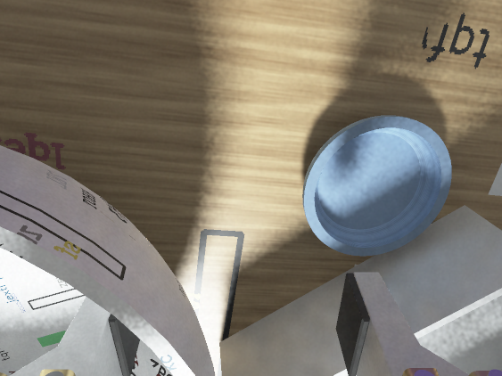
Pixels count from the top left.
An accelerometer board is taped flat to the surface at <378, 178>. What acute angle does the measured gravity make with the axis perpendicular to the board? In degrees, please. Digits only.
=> 0
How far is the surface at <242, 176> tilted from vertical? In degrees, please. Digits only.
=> 90
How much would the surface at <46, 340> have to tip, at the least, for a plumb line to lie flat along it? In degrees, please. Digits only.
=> 90
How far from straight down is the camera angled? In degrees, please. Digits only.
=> 25
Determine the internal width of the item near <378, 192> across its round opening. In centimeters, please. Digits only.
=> 4.5
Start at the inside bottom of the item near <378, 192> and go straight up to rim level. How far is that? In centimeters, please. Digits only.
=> 0.7
